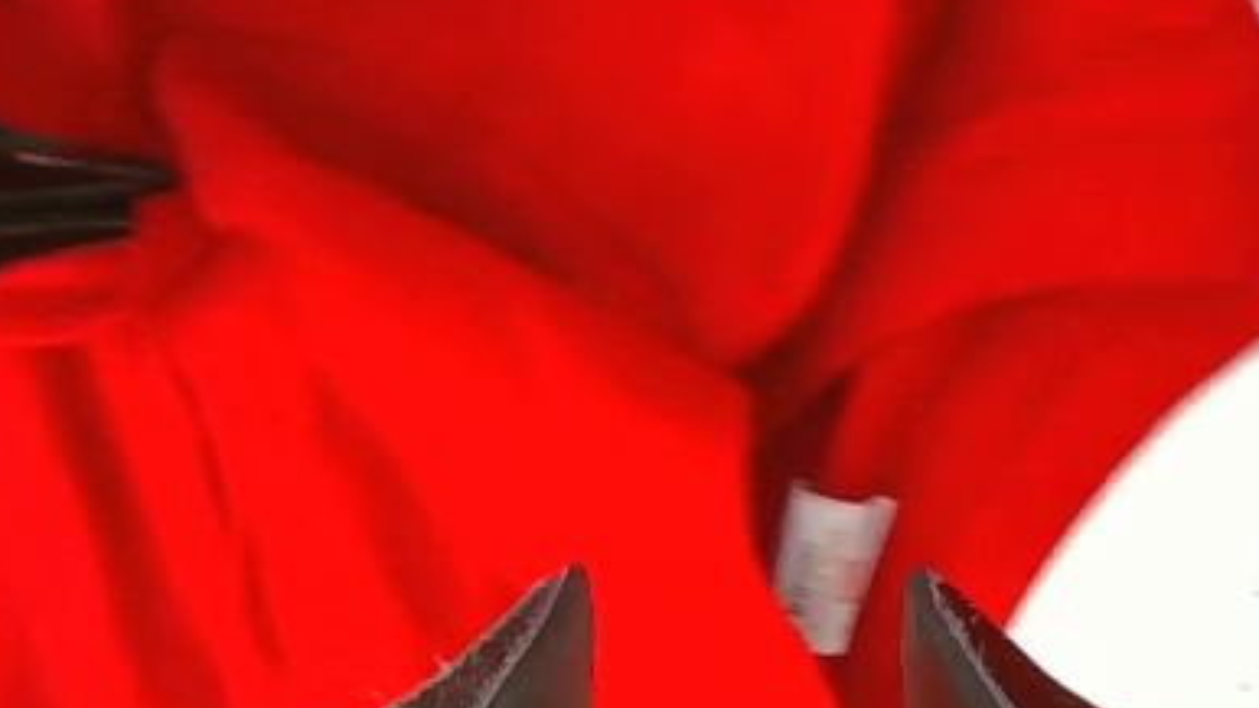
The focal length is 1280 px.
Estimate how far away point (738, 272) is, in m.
0.193
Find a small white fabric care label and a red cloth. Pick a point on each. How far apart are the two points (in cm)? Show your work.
Small white fabric care label: at (836, 543), depth ≈ 19.6 cm
Red cloth: at (660, 154), depth ≈ 20.3 cm
Difference in the image plane ≈ 6.7 cm
Depth difference = 20.3 − 19.6 = 0.7 cm
Straight-line distance = √(difference in the image plane² + depth difference²) = √(6.7² + 0.7²) = 6.7 cm
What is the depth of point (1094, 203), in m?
0.170
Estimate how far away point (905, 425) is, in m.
0.191
